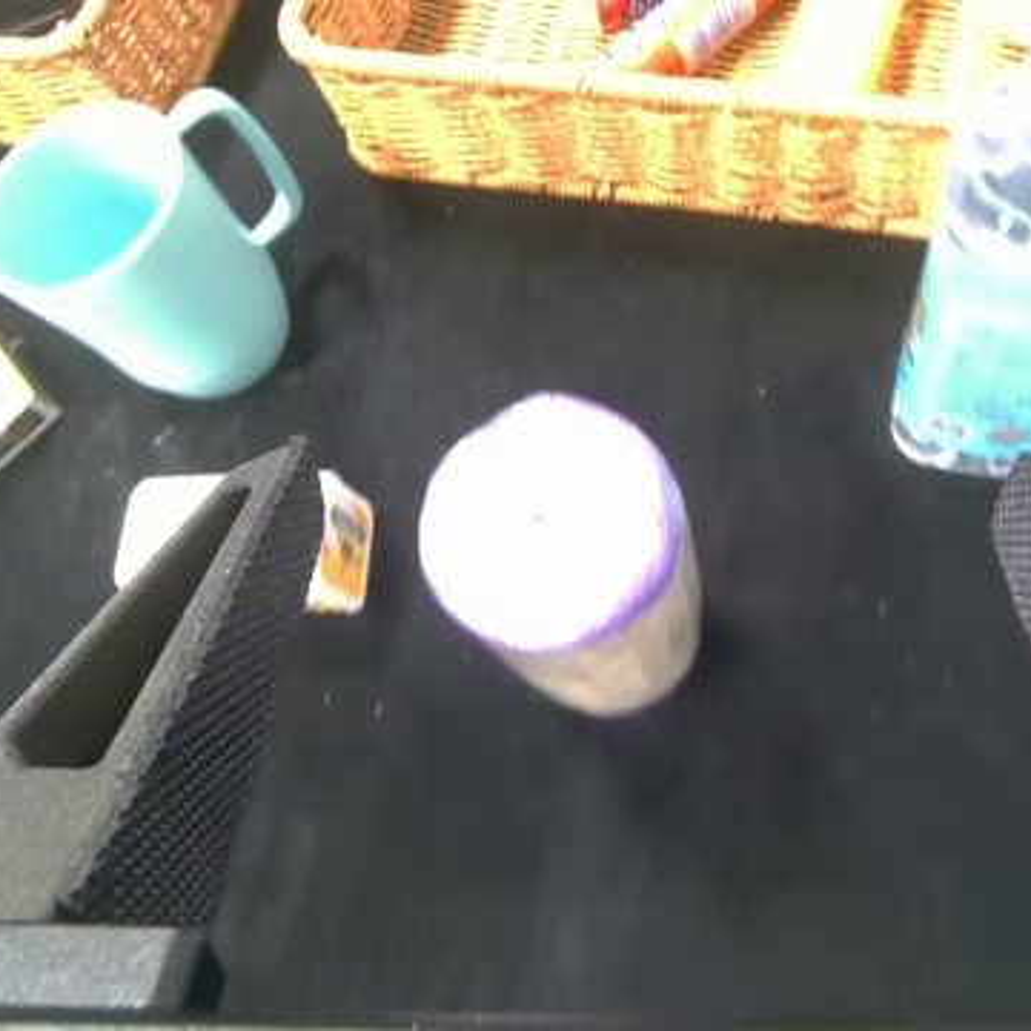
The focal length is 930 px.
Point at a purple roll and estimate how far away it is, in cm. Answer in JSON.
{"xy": [554, 534], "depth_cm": 22.0}
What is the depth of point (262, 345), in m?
0.380
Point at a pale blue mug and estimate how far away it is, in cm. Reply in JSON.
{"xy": [178, 310], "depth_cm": 33.6}
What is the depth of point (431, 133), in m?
0.380
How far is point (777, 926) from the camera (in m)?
0.288
